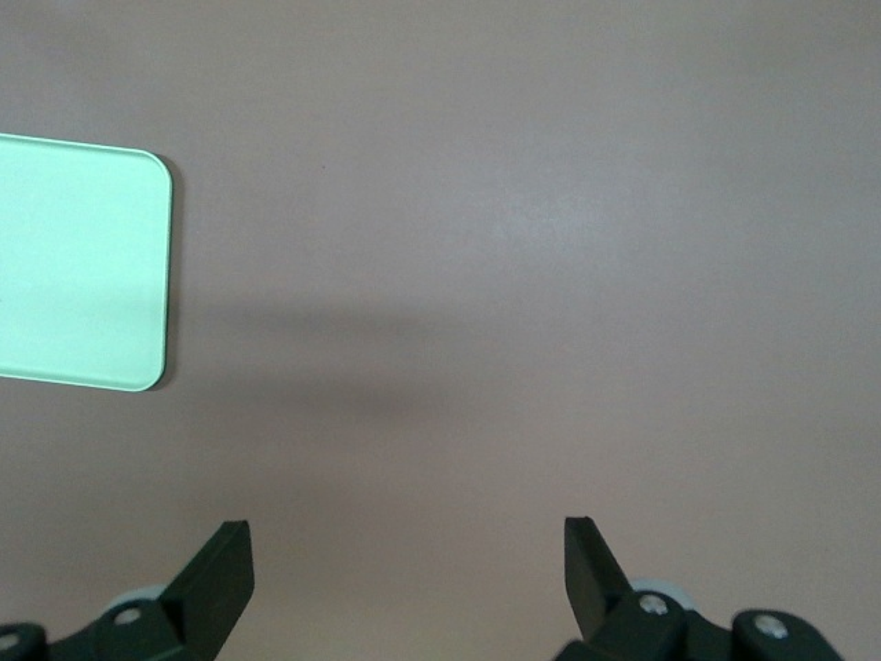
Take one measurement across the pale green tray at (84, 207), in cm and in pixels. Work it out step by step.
Physical size ≈ 26.4 cm
Edge pixels: (78, 383), (86, 145)
Size in pixels = sqrt((86 - 78)^2 + (383 - 145)^2) = 238 px
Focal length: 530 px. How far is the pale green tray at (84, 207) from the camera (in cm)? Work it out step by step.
Depth = focal length * physical size / size in pixels = 530 * 26.4 / 238 = 58.8 cm
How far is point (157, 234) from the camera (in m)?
0.580
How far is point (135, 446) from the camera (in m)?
0.620
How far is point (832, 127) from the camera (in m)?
0.553
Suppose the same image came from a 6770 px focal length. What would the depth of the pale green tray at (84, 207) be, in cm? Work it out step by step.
Depth = focal length * physical size / size in pixels = 6770 * 26.4 / 238 = 751.0 cm
